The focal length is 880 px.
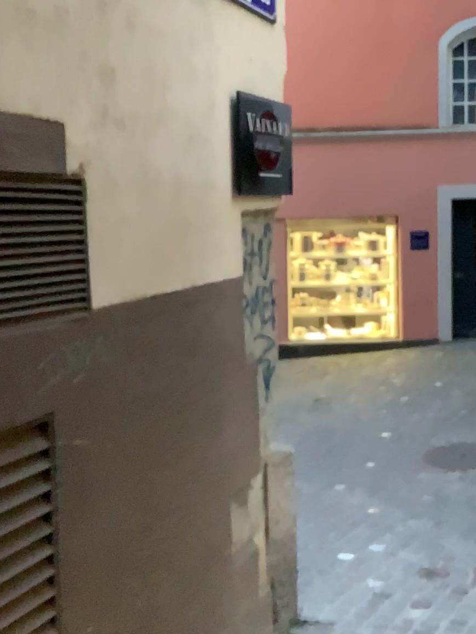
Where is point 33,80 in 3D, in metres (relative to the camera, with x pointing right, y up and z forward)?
(-0.51, 0.59, 2.19)

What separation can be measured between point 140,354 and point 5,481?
69cm

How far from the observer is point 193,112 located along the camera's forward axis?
121 inches

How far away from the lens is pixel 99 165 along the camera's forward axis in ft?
8.13

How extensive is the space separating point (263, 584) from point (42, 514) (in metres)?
1.77

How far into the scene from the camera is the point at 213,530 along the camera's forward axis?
11.0ft

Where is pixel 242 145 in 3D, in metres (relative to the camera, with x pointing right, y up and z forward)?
(0.02, 0.68, 3.46)

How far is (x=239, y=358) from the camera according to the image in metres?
3.59

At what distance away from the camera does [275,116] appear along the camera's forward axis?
12.1ft

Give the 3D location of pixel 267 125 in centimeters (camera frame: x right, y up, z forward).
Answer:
(12, 80, 361)

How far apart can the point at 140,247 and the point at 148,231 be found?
76 millimetres

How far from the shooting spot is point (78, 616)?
8.11ft

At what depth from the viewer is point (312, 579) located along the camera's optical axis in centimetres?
457

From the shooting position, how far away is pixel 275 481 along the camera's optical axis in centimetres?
407

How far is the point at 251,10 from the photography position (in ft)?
11.7
